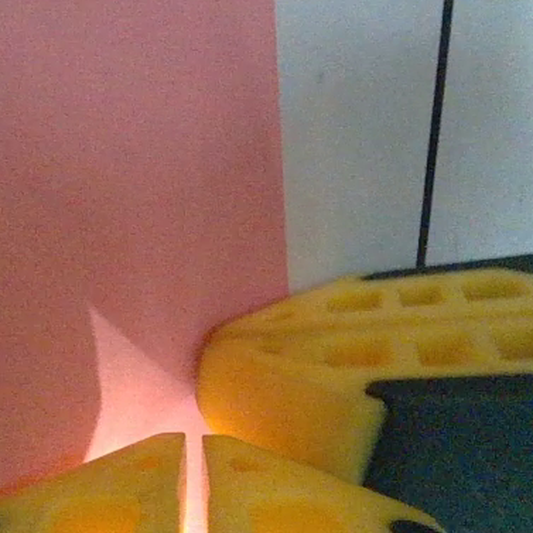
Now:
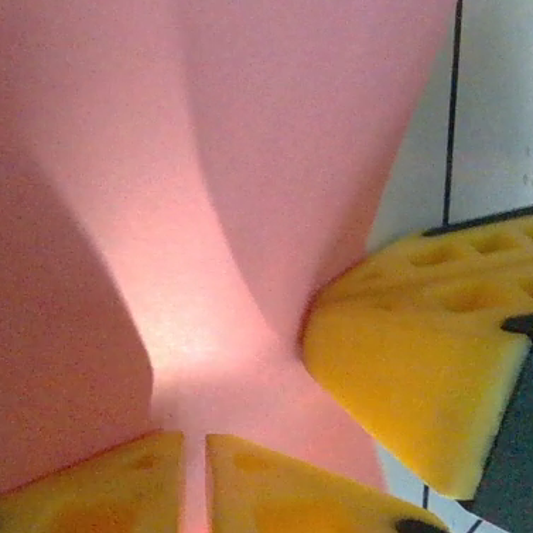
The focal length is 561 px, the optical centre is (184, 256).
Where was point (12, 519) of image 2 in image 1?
on the gripper
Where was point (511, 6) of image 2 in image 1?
[526, 34]
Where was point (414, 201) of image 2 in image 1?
[378, 235]
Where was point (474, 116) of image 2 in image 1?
[469, 150]
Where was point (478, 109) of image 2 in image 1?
[475, 143]
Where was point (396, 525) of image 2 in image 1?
on the gripper
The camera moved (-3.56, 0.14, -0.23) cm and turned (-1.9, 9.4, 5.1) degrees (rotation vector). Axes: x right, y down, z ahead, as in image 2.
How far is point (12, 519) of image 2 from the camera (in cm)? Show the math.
Same point in image 1: it moves with the camera, so can't triangulate
Depth by eye ≈ 6.4 cm
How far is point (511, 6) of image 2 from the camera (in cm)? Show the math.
Same point in image 1: (526, 34)
Lens distortion: small
Corrected for the turn = (526, 34) rotated by (1.9, -9.4, -5.1) degrees = (394, 7)
Disparity in x = 394 - 511 = -117 px
Pixels from centre = 394 - 184 = 210 px
Depth = (focal length * move right - pixels from centre * move ahead) / disparity = (561 * (-3.56) - 210 * (-0.23)) / (-117) = (-1997.16 - (-48.3)) / (-117) = -1948.86 / (-117) = 16.7 cm
